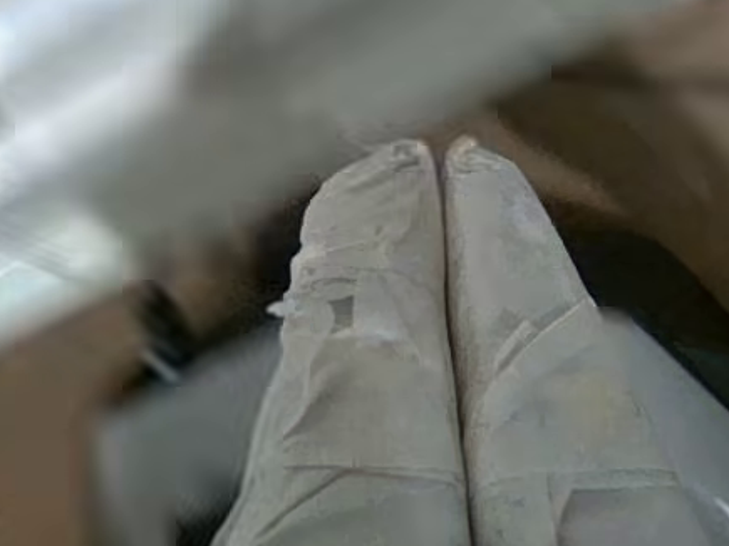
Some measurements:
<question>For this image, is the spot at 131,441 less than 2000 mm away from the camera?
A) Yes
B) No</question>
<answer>A)</answer>
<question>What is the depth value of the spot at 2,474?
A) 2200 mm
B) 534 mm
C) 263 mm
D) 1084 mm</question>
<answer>D)</answer>
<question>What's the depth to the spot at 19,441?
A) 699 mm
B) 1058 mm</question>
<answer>B)</answer>
